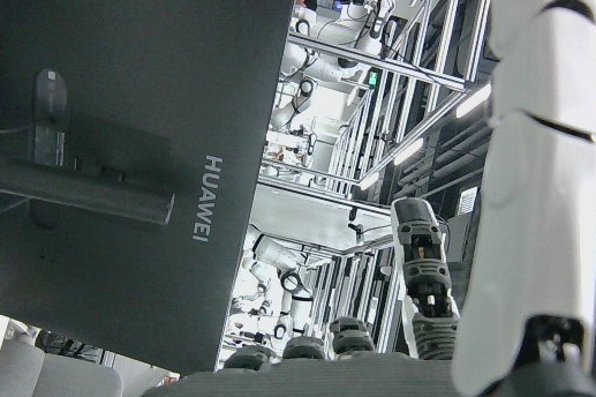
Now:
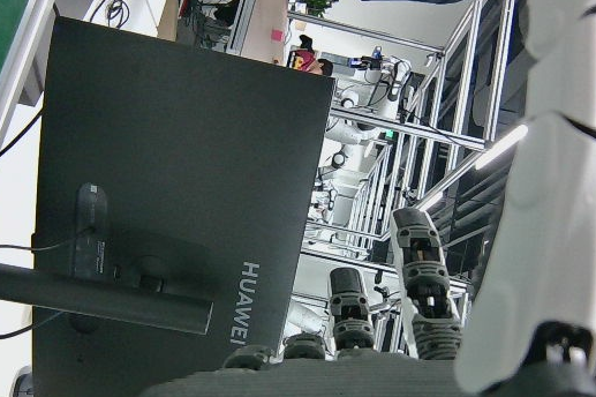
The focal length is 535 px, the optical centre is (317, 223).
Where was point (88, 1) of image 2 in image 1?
out of view
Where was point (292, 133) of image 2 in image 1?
[257, 19]
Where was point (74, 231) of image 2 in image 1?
[32, 121]
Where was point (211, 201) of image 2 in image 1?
[174, 91]
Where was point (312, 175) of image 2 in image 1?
[277, 70]
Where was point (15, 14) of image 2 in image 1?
out of view
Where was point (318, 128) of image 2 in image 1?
[284, 15]
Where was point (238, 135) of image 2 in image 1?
[201, 20]
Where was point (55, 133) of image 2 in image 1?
[11, 14]
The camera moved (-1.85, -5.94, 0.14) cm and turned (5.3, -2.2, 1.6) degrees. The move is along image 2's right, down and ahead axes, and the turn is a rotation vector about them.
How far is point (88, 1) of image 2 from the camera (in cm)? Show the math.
Match in image 1: out of view, so can't triangulate
Estimated depth ≈ 75.3 cm
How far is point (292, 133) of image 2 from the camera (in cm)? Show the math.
Match in image 1: (257, 19)
Lens distortion: small
Without the rotation = (257, 19) rotated by (-5.3, 2.2, -1.6) degrees = (274, 76)
Parallax in y = 76 - 133 = -57 px
Pixels from centre = 76 - 223 = -147 px
Depth = (focal length * move down - pixels from centre * move ahead) / parallax = (535 * (-5.94) - (-147) * 0.14) / (-57) = (-3177.9 - (-20.58)) / (-57) = -3157.32 / (-57) = 55.4 cm
